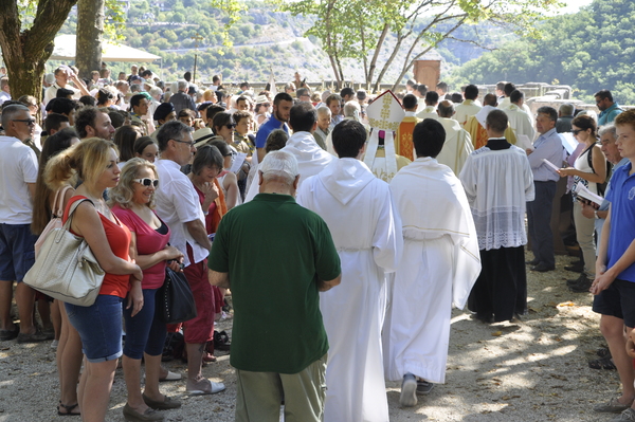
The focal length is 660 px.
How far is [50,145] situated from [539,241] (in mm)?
6263

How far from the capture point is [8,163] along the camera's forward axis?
5742 mm

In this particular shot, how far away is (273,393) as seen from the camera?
10.6 ft

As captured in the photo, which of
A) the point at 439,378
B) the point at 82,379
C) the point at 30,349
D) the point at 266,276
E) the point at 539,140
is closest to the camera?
the point at 266,276

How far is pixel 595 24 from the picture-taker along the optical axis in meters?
67.8

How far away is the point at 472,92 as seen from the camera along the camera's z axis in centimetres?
1102

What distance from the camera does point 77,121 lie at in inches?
225

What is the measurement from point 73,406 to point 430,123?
324 centimetres

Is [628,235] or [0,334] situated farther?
[0,334]

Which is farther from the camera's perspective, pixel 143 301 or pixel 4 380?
pixel 4 380

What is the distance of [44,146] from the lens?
496 centimetres

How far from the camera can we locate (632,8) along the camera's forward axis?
64.4m

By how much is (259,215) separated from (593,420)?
301 centimetres

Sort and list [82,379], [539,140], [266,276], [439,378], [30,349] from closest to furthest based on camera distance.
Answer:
[266,276], [82,379], [439,378], [30,349], [539,140]

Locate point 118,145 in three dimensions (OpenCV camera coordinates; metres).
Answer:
(-1.59, -0.52, 5.31)

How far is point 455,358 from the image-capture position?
231 inches

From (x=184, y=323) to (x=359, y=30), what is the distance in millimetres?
20649

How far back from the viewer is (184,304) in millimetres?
4305

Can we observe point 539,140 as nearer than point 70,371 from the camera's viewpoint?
No

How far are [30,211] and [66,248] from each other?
105 inches

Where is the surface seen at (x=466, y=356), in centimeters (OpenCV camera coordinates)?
(132, 130, 590)

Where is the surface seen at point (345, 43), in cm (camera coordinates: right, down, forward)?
(103, -613, 2434)

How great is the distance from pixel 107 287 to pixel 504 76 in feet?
257
